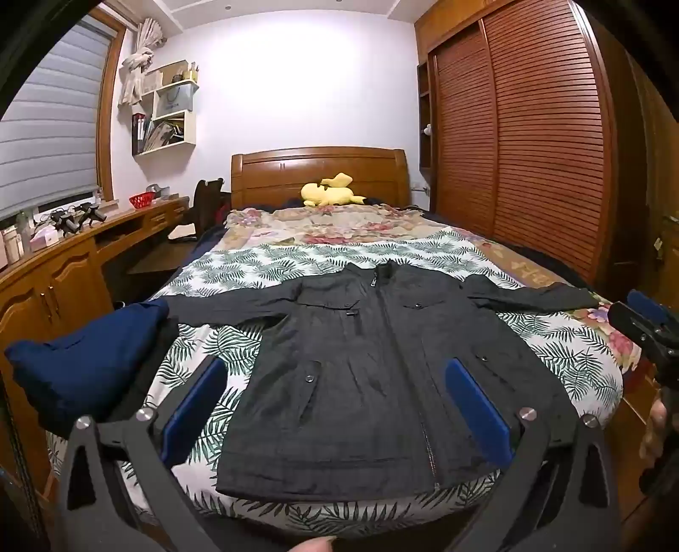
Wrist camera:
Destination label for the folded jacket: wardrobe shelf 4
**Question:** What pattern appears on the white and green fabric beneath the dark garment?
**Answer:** A green leaf pattern.

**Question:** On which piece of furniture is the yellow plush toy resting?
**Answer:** The yellow plush toy is resting on the bed.

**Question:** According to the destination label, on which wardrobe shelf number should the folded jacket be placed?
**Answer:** The folded jacket should be placed on wardrobe shelf 4.

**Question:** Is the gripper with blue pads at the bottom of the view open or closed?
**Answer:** It is open.

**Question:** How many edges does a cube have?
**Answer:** A cube has twelve edges.

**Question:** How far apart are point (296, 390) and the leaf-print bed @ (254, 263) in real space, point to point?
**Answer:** 64.7 centimeters

